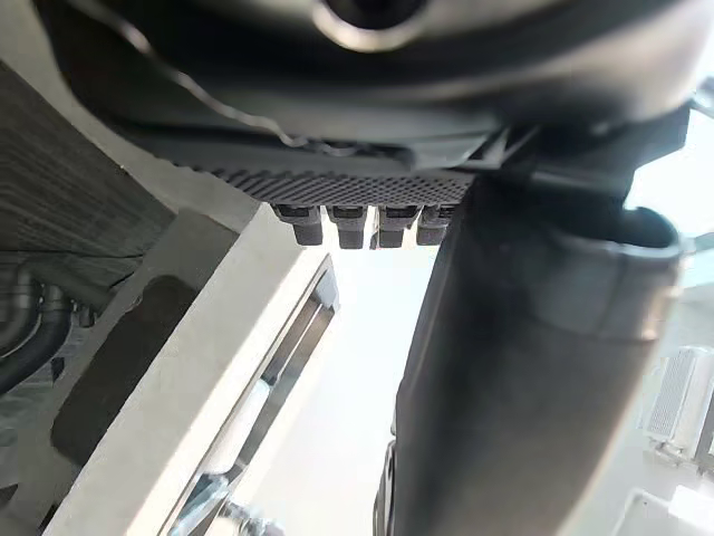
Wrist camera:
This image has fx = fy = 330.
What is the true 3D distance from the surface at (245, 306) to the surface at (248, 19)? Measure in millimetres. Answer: 272
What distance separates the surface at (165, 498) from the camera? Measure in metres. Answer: 0.294
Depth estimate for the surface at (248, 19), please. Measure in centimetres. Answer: 3.9
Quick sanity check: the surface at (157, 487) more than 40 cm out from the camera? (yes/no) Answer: no
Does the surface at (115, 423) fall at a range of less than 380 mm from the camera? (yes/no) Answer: yes
